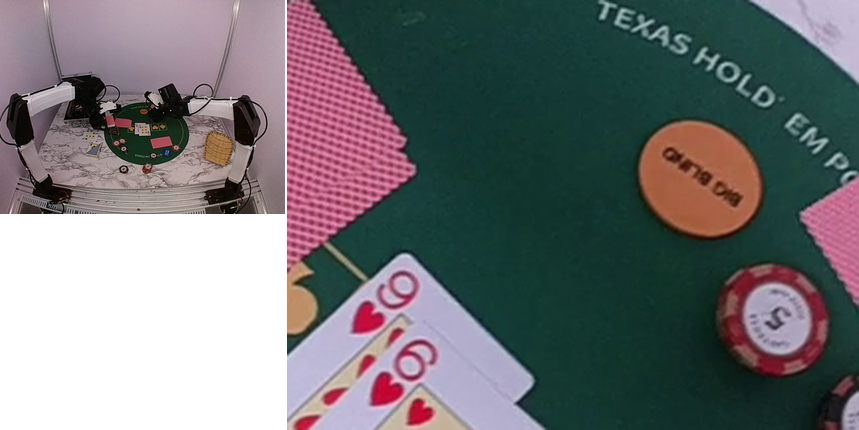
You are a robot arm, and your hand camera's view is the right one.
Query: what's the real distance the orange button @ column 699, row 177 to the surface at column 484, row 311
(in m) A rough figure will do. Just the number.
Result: 0.10
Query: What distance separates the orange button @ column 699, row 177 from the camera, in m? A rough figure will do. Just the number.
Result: 0.26
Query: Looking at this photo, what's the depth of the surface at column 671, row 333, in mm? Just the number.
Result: 236
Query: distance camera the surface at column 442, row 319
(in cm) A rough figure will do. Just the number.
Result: 22
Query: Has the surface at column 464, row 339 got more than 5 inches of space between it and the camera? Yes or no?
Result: yes
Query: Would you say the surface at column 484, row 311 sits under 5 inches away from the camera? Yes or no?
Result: no
